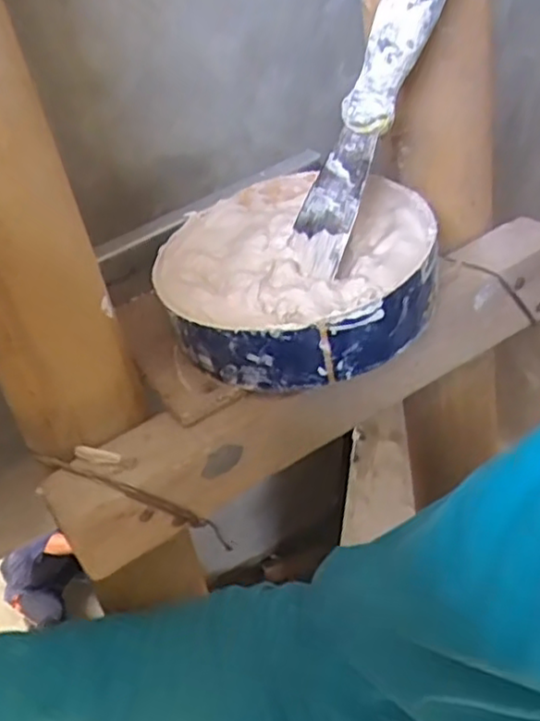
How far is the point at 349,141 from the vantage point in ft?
1.149

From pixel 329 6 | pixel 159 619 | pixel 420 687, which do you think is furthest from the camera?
pixel 329 6

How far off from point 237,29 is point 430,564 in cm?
30.9

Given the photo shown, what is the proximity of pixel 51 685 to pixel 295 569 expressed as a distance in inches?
12.54

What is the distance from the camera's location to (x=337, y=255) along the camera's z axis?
0.351 m

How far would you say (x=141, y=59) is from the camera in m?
0.384

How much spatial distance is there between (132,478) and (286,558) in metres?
0.352

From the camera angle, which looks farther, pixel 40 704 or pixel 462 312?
pixel 462 312

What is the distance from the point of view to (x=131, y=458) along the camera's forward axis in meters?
0.323

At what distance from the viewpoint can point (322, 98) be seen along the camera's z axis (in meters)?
0.481

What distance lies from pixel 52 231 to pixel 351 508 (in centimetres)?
160.2

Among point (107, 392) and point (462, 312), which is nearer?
point (107, 392)

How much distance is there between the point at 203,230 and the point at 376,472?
1.149 metres

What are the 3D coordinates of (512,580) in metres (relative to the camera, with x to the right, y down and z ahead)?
(0.084, 0.076, 0.238)

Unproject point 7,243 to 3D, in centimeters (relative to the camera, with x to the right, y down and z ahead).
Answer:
(-10.5, -4.7, 27.7)

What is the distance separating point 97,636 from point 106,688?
0.082 feet

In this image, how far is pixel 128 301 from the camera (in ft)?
1.382

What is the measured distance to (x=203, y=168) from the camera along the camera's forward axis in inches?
17.80

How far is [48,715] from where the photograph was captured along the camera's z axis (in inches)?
13.61

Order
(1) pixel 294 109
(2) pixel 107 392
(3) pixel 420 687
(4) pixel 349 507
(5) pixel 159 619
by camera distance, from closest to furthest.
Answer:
(3) pixel 420 687 < (2) pixel 107 392 < (5) pixel 159 619 < (1) pixel 294 109 < (4) pixel 349 507

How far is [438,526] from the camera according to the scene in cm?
28.6

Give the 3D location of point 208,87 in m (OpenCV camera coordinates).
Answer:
(-0.037, -0.165, 0.419)

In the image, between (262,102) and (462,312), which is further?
(262,102)
